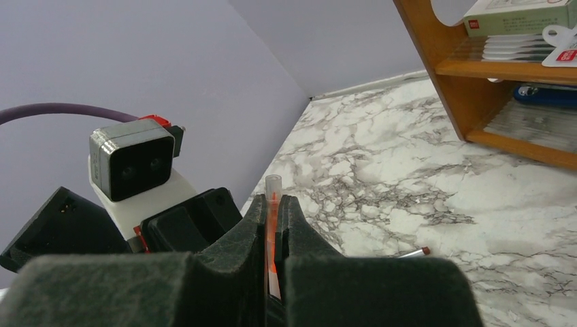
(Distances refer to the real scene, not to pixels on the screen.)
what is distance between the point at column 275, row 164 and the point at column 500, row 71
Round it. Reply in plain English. In the real scene, the point at column 275, row 164 and the point at column 500, row 71 are separated by 23 in, point to point.
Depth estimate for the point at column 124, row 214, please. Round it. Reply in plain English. Seen from the camera, the point at column 124, row 214 lies at a depth of 7 in.
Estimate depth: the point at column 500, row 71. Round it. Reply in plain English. The camera sees the point at column 500, row 71 at a depth of 12 in.
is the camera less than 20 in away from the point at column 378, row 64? No.
